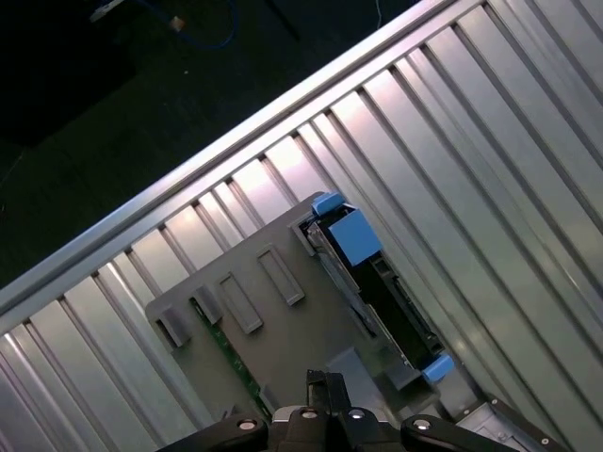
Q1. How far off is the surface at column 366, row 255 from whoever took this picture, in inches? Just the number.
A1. 8.1

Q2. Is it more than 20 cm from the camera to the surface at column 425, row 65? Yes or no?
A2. yes

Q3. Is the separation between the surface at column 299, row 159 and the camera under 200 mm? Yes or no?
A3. no

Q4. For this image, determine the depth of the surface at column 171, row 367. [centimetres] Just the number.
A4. 35.4

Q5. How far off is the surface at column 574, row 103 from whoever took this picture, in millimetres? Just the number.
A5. 372

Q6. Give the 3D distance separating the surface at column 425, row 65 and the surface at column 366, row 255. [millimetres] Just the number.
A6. 263

